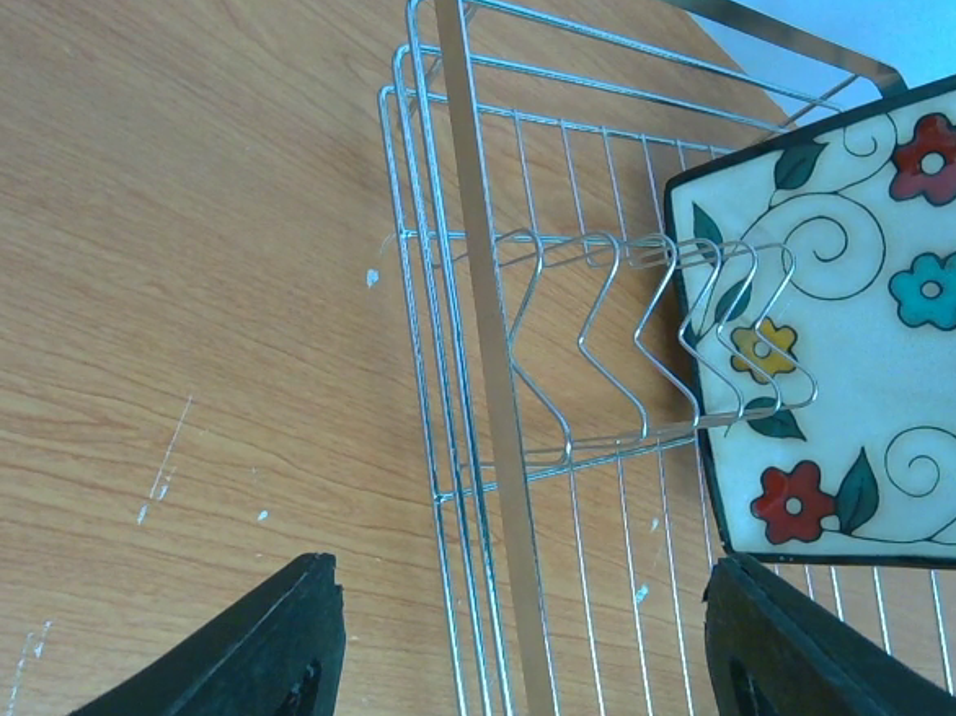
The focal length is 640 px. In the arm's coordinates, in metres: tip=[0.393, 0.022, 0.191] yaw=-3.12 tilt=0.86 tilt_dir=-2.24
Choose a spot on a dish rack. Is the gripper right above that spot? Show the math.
Dish rack: pixel (539, 258)
Going straight down, the gripper lands at: (244, 531)
Error right in the picture ~ 0.131 m
Error up in the picture ~ 0.131 m
Picture right, in the arm's axes = (cos(yaw), sin(yaw)) = (cos(-3.12), sin(-3.12)) = (-1.000, -0.022)
Picture up, in the arm's axes = (-sin(yaw), cos(yaw)) = (0.022, -1.000)
Move = error right * picture right + error up * picture up = 0.131 * (-1.000, -0.022) + 0.131 * (0.022, -1.000) = (-0.128, -0.134) m
Target = tip + move = (0.393, 0.022) + (-0.128, -0.134) = (0.265, -0.112) m
Length of the move = sqrt((-0.128)**2 + (-0.134)**2) = 0.185 m
Lined up (within 0.02 m)? 0.185 >= 0.02, so no
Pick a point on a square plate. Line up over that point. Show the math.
Square plate: pixel (904, 201)
Going straight down, the gripper lands at: (244, 531)
Error right in the picture ~ 0.240 m
Error up in the picture ~ 0.142 m
Picture right, in the arm's axes = (cos(yaw), sin(yaw)) = (cos(-3.12), sin(-3.12)) = (-1.000, -0.022)
Picture up, in the arm's axes = (-sin(yaw), cos(yaw)) = (0.022, -1.000)
Move = error right * picture right + error up * picture up = 0.240 * (-1.000, -0.022) + 0.142 * (0.022, -1.000) = (-0.237, -0.147) m
Target = tip + move = (0.393, 0.022) + (-0.237, -0.147) = (0.156, -0.125) m
Length of the move = sqrt((-0.237)**2 + (-0.147)**2) = 0.279 m
Lined up to begin with (within 0.02 m)? 0.279 >= 0.02, so no
